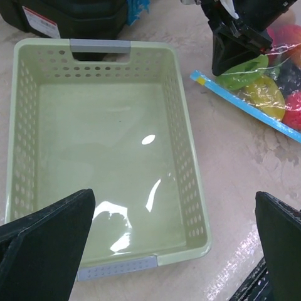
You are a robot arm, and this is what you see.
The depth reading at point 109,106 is 43.8 centimeters.
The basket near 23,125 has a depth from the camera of 35.2 centimeters.
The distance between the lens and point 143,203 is 38.8 centimeters.
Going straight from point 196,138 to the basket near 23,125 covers 24.5 centimeters.
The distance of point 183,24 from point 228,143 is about 26.0 centimeters.
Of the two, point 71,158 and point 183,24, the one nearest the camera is point 71,158.
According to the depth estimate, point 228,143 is 44.0 centimeters from the camera.
